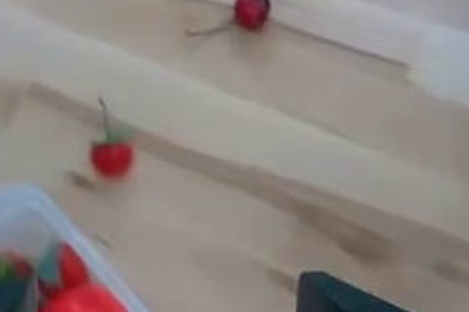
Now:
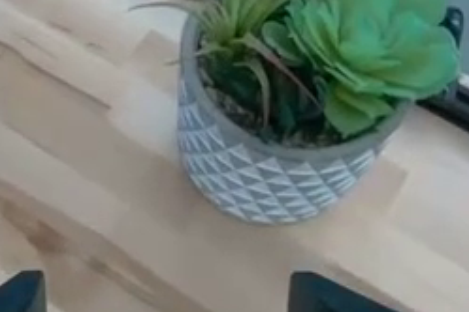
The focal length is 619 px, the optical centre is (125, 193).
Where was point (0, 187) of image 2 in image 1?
[291, 188]
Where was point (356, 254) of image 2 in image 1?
out of view
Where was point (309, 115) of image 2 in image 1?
out of view
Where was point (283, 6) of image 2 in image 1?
out of view
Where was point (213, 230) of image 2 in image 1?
out of view
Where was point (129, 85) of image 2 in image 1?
[426, 32]
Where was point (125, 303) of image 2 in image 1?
out of view
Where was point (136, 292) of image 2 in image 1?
out of view
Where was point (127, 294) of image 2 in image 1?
out of view
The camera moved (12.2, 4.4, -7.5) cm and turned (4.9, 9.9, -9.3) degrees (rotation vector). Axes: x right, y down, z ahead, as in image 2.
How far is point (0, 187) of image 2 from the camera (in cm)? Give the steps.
Match in image 1: (291, 188)
Lens distortion: small
Without the rotation = (291, 188) rotated by (-4.9, -9.9, 9.3) degrees = (176, 258)
Disparity in x = 176 − 0 = 176 px
Pixels from centre = 176 − 125 = 51 px
Depth = (focal length × move right − pixels from centre × move ahead) ÷ disparity = (619 × 12.2 − 51 × (-7.5)) ÷ 176 = (7551.8 − (-382.5)) ÷ 176 = 7934.3 ÷ 176 = 45.1 cm
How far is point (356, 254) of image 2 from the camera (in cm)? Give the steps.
Match in image 1: out of view, so can't triangulate
Depth by eye ≈ 42.0 cm
